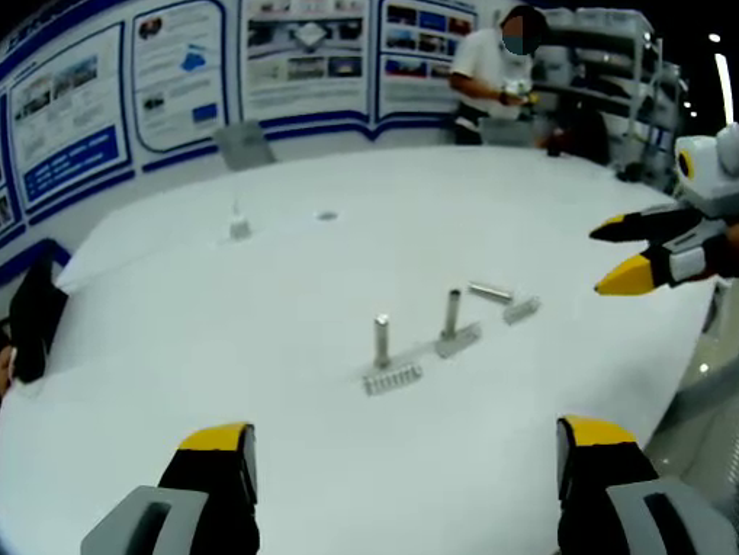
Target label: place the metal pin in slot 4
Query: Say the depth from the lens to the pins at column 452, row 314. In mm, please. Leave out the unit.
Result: 295
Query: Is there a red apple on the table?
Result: No, there isn't.
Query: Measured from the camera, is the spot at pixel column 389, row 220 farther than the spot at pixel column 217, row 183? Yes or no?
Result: No.
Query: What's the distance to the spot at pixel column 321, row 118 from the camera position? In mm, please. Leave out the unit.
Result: 2043
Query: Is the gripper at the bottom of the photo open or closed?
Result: It is open.
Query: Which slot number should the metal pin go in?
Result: Slot 4
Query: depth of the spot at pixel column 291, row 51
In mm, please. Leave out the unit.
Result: 1658
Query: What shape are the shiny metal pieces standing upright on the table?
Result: They are thin, straight cylinders.
